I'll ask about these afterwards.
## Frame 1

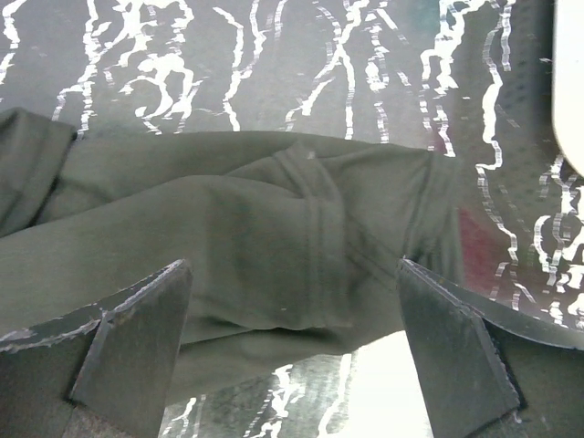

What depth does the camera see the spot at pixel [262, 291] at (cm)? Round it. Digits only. 19
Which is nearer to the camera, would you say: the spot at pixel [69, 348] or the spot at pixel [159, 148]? spot at pixel [69, 348]
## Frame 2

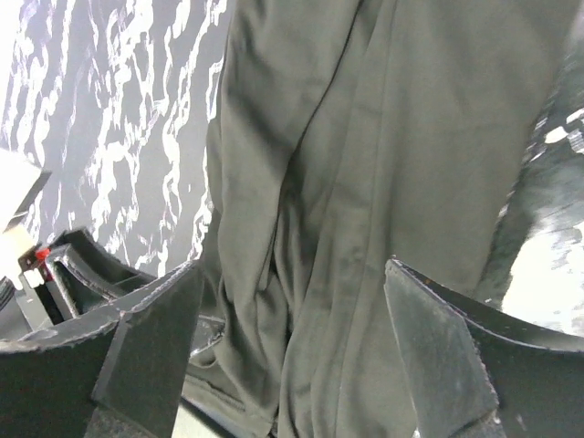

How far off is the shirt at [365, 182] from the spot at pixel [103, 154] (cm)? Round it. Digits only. 28
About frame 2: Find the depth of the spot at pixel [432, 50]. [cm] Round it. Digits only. 22
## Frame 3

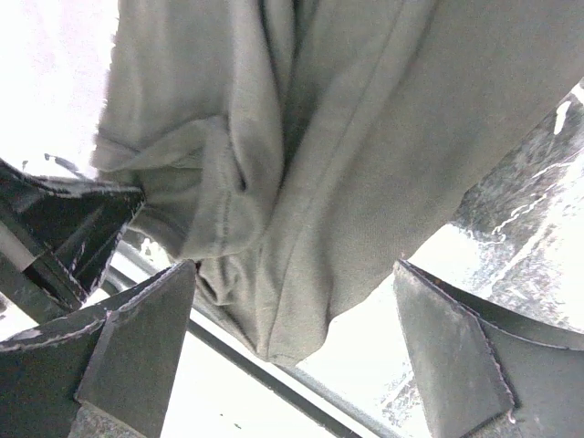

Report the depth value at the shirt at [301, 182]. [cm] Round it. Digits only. 18
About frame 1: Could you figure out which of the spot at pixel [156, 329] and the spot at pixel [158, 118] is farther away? spot at pixel [158, 118]
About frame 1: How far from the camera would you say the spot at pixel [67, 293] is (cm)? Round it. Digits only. 18
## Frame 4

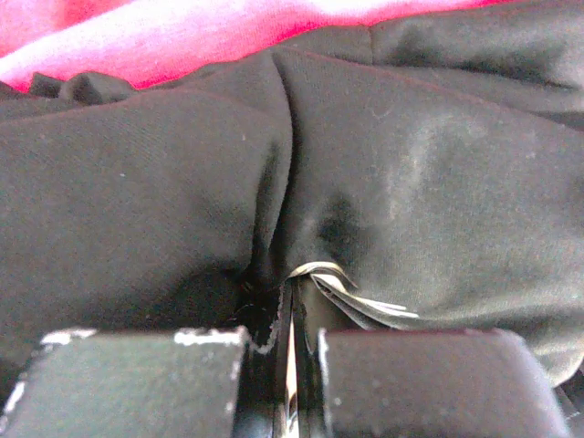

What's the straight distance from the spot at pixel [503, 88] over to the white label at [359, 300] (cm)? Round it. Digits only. 10
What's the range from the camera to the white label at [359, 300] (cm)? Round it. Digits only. 11
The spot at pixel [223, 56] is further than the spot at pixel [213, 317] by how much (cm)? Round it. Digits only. 5
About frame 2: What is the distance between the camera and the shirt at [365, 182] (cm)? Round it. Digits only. 24
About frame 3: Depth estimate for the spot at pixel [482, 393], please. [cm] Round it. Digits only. 8
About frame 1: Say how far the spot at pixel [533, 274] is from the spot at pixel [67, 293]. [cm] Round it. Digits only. 28
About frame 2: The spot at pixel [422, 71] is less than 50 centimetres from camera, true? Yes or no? Yes
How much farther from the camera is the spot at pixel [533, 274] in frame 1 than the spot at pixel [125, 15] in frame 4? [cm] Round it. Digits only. 11
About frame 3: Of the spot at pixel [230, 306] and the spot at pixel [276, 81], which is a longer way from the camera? spot at pixel [230, 306]
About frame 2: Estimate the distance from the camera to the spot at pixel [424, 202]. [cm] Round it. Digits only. 23
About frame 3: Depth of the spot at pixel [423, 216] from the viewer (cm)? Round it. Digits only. 17
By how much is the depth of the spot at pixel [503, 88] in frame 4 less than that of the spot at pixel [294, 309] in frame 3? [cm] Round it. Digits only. 7
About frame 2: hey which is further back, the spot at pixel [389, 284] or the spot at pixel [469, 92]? spot at pixel [469, 92]
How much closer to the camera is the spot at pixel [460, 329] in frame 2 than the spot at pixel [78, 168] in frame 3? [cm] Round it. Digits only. 20
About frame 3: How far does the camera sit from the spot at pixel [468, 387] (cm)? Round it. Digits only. 8
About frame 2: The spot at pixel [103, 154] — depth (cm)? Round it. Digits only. 37
